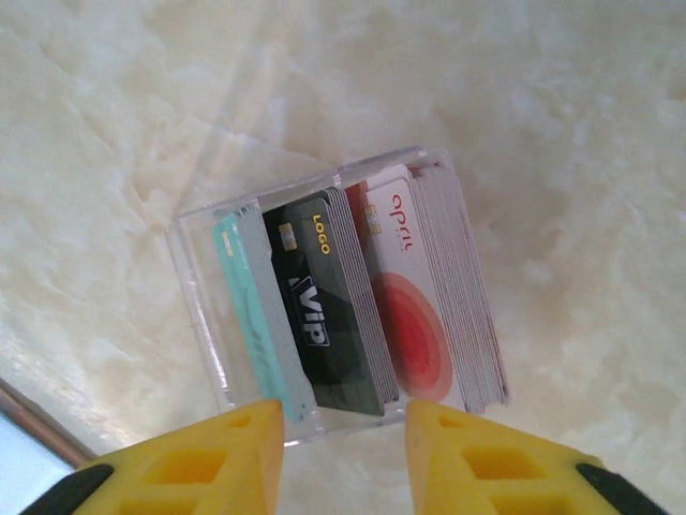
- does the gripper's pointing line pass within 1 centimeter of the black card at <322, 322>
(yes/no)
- No.
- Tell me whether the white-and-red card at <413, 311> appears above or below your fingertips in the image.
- Above.
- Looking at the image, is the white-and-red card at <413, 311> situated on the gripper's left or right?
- Right.
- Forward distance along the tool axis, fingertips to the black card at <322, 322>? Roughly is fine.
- 8 centimeters.
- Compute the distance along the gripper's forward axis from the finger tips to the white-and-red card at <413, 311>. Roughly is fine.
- 6 centimeters.
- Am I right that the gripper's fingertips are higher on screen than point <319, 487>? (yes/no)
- Yes.
